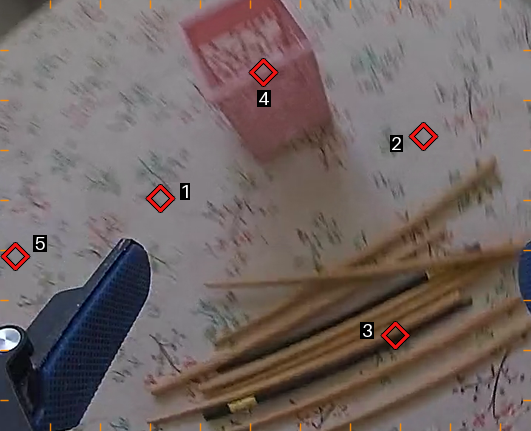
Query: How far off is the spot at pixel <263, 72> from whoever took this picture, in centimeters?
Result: 25.0 cm
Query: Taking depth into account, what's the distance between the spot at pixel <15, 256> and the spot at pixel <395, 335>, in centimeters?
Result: 32.7 cm
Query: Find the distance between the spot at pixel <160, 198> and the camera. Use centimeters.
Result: 35.8 cm
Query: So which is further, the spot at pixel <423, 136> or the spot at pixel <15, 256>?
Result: the spot at pixel <15, 256>
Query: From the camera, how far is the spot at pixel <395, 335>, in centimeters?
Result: 28.2 cm
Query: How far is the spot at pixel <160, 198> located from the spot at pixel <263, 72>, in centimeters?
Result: 15.2 cm
